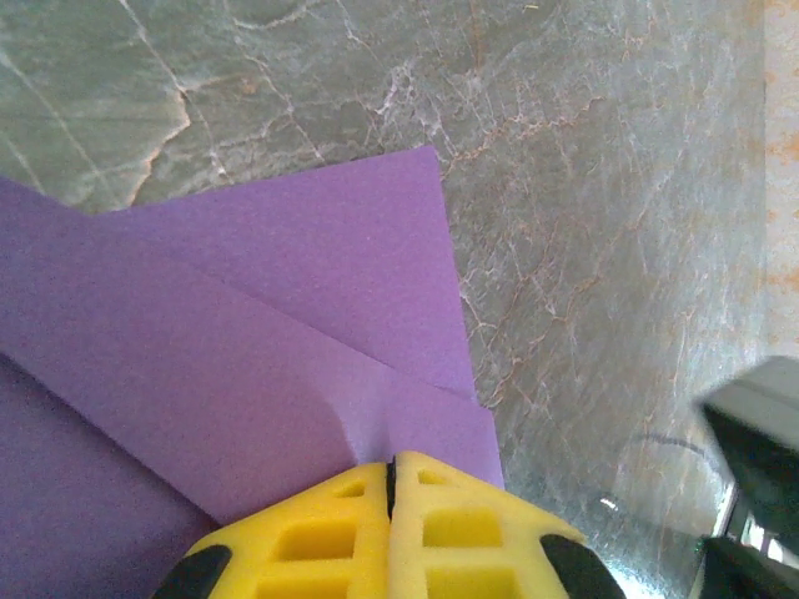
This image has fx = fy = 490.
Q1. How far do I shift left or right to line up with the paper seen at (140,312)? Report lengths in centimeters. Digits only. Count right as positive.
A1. -3.4

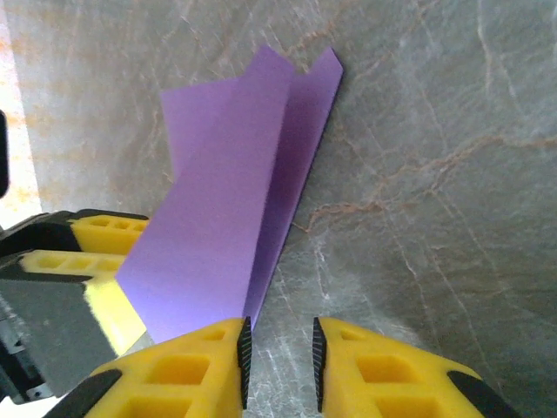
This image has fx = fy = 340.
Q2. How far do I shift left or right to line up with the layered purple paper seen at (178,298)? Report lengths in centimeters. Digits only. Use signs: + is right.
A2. -3.7

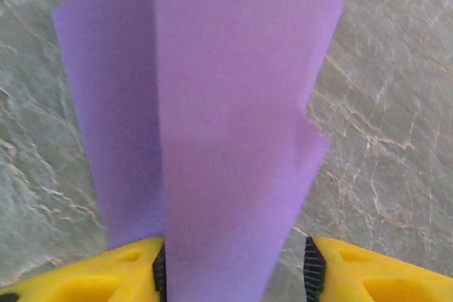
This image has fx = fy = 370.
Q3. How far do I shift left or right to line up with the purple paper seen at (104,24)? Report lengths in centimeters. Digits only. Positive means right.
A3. -4.7

